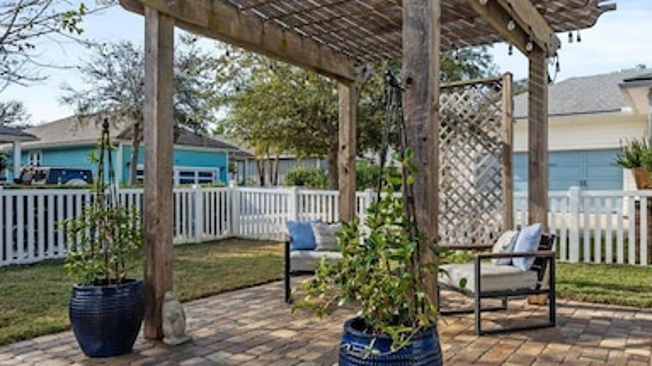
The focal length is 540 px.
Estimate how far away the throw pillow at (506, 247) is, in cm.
493.4
